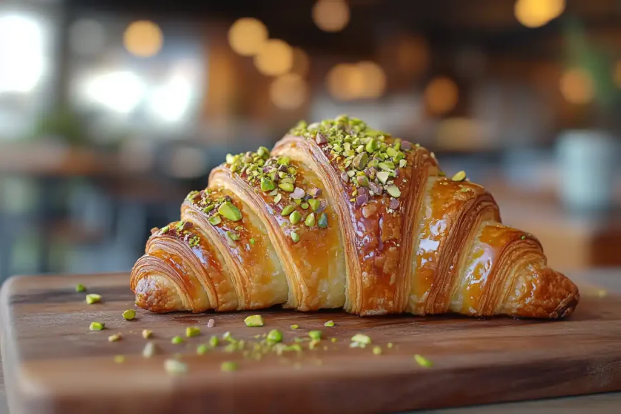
(1) Is it more than 40 centimetres from the camera to the pistachio croissant at pixel (345, 236)? (Y/N)
Solution: N.
(2) depth from camera for pixel (393, 152)
Measure in centimetres. Just the number.
Solution: 33.2
(3) What distance separates pixel (512, 351) from the camera (centimetres)? Just the number.
Solution: 30.5
(4) what is distance of pixel (399, 193) to the camera
Measure in centimetres. Just the number.
Solution: 32.5
(5) How far away does pixel (379, 260) sit from the point where this was shot (centimetres)? Just the number.
Solution: 32.2
(6) Estimate, in the real 3D scene, the distance from pixel (393, 152) to the pistachio croissant at pixel (345, 236). Measure in centimetres. Just the number.
Solution: 3.6
(7) What is the true 3D distance from pixel (512, 351) to pixel (399, 193) (centimetres)? Just the number.
Solution: 6.7
